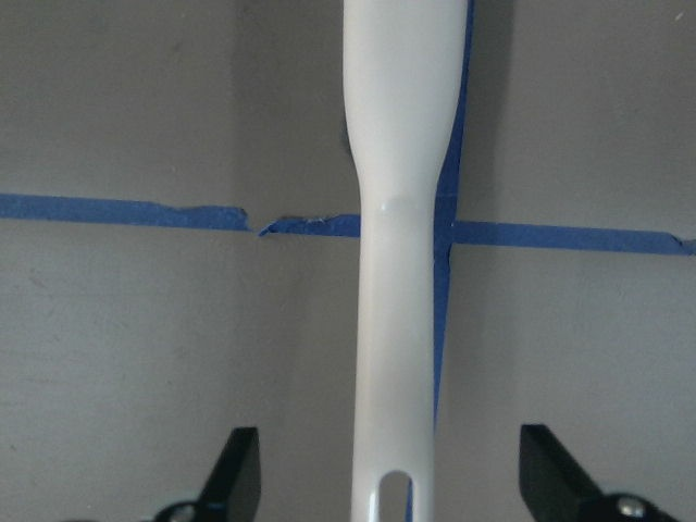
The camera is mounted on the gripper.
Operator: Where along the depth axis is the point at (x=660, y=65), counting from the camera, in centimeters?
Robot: 21.0 cm or so.
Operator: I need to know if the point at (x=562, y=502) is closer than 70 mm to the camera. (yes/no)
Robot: No.
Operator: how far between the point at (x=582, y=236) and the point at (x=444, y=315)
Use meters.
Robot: Roughly 0.069 m.
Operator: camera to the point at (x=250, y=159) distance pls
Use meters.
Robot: Somewhere near 0.206 m.
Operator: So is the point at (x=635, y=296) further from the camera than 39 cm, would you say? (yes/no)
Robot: No.
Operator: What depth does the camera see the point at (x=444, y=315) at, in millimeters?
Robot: 220 mm.
